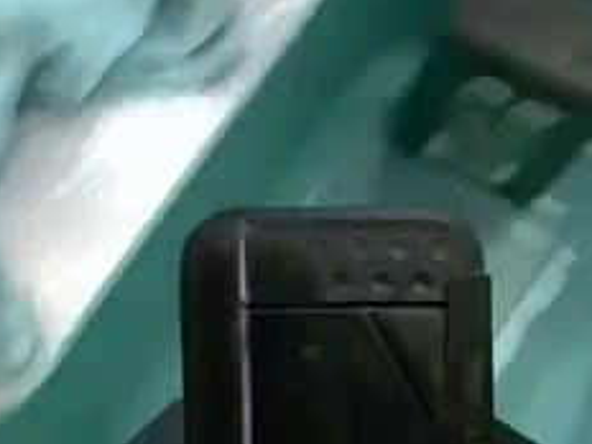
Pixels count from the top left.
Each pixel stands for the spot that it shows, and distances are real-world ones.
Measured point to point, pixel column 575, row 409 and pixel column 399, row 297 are 22.6 centimetres apart.
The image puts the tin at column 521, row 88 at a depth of 25.0 centimetres.
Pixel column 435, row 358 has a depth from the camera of 8.2 centimetres.
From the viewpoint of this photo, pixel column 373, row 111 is 30.9 centimetres away.
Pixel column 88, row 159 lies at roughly 30.7 centimetres from the camera.
